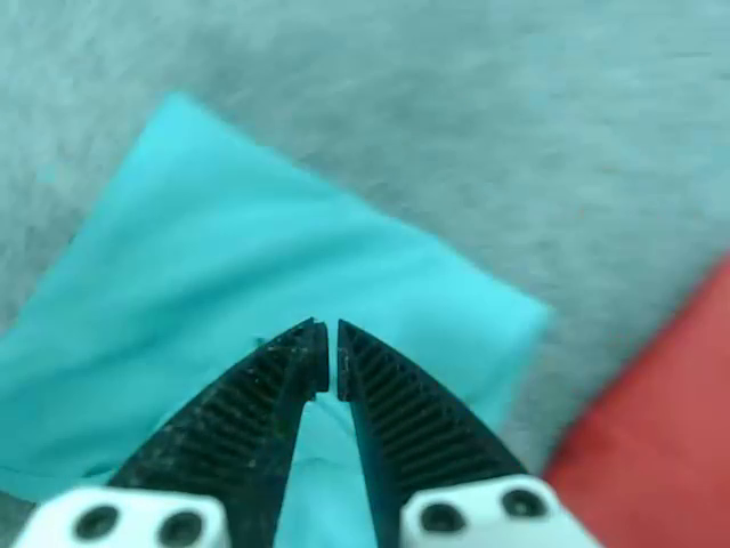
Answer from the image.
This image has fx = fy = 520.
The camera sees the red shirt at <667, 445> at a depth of 19 cm.
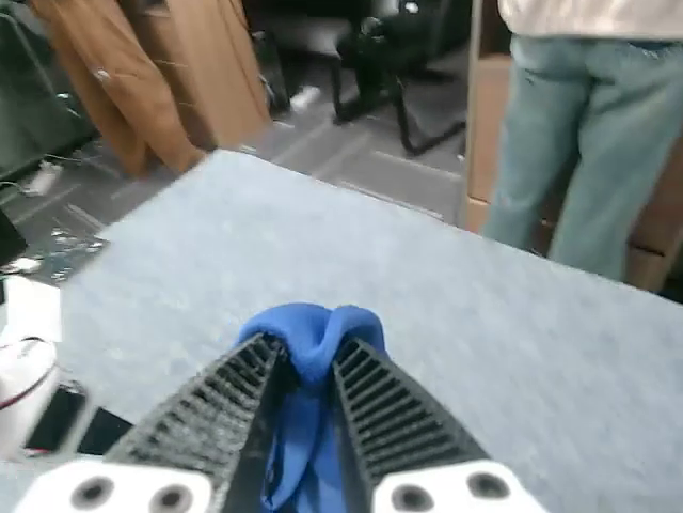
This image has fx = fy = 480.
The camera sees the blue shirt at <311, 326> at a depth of 13 cm.
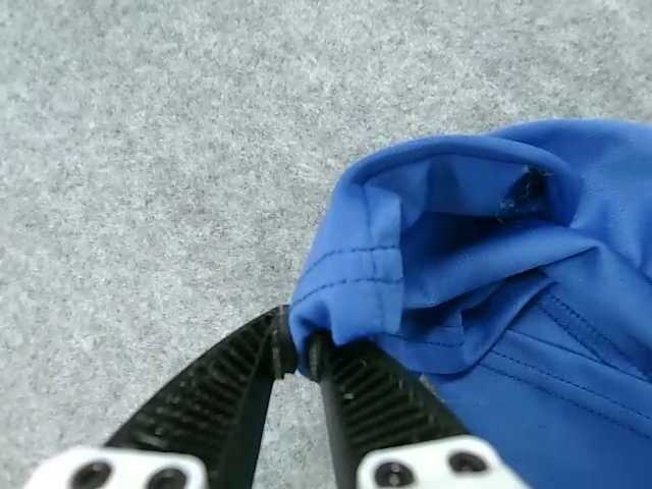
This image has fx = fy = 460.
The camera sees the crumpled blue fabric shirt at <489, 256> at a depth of 16 cm.
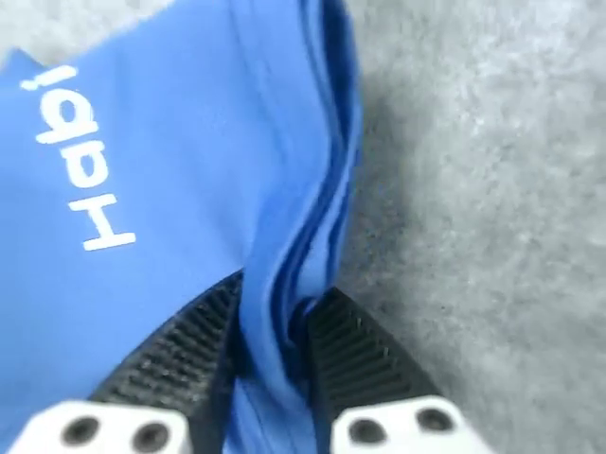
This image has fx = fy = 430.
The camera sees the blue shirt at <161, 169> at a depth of 14 cm.
